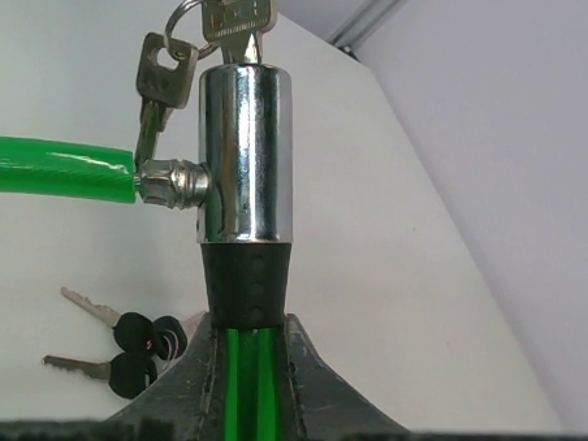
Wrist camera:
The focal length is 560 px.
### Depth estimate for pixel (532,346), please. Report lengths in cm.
64.3 cm

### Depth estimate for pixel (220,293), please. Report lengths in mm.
122 mm

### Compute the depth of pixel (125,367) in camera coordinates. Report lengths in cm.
25.1 cm

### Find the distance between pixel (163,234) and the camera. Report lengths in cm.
33.1 cm

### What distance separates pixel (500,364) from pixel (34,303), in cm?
47.7 cm

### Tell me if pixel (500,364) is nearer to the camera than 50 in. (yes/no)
Yes

